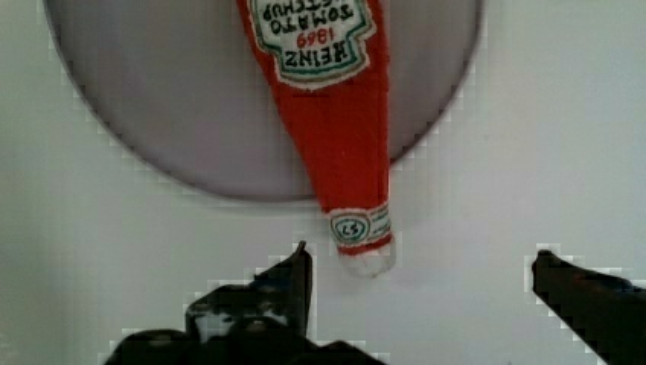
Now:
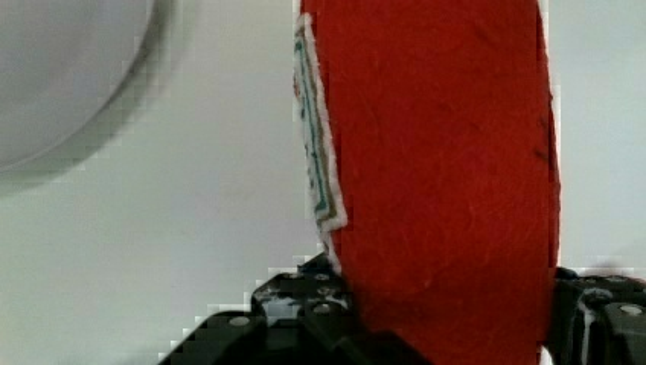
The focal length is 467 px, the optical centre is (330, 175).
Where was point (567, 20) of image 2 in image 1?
out of view
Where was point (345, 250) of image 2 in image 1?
moved
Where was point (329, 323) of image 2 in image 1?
on the gripper
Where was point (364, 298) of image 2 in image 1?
moved
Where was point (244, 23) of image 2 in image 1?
out of view
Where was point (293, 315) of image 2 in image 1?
on the gripper
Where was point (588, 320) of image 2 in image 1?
on the gripper
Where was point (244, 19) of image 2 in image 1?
out of view
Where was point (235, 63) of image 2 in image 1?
out of view
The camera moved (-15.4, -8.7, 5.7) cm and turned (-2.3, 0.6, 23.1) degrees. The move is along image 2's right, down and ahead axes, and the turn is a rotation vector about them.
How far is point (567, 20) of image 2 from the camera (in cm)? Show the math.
Match in image 1: out of view, so can't triangulate
Depth by eye ≈ 25.8 cm
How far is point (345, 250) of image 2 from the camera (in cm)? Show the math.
Match in image 1: it moved, so can't triangulate
Depth by eye ≈ 12.0 cm
